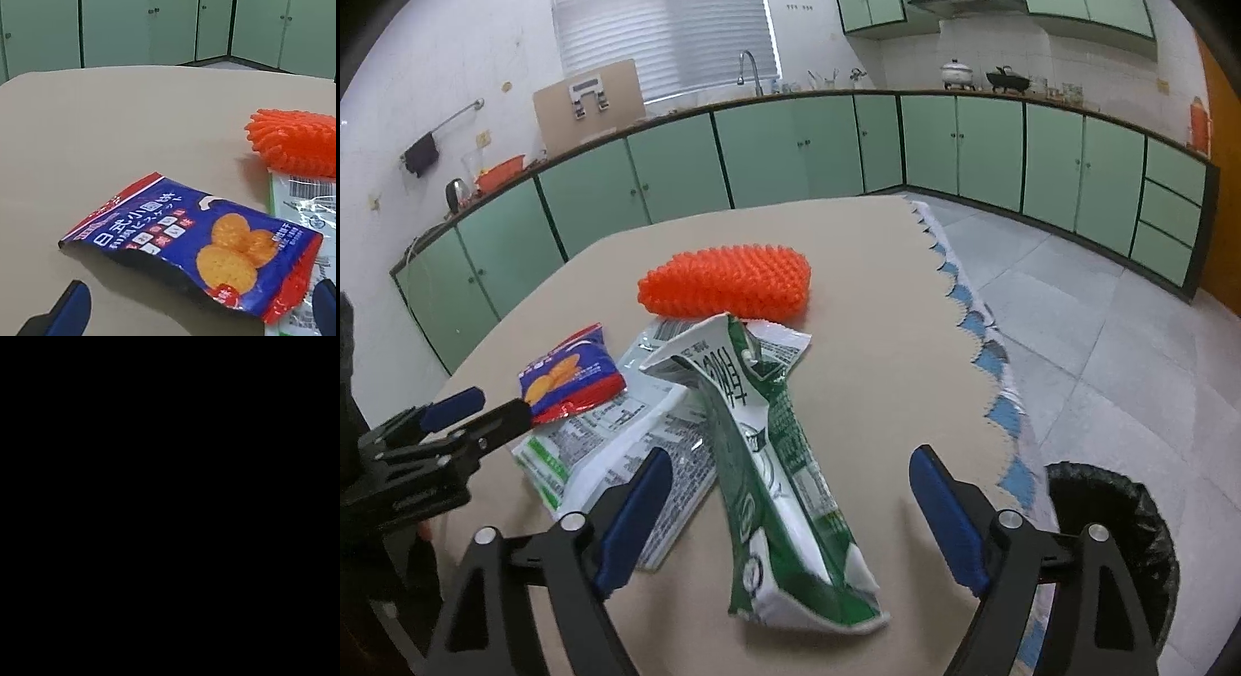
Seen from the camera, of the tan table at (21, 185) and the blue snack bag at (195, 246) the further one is the tan table.
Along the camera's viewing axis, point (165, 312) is 142 millimetres out.
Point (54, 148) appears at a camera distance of 277 millimetres.
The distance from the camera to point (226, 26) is 2347 millimetres.
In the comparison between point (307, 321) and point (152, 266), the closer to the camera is point (307, 321).
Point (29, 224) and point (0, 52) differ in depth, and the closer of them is point (29, 224).
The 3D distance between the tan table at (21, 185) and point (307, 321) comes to 218 millimetres.
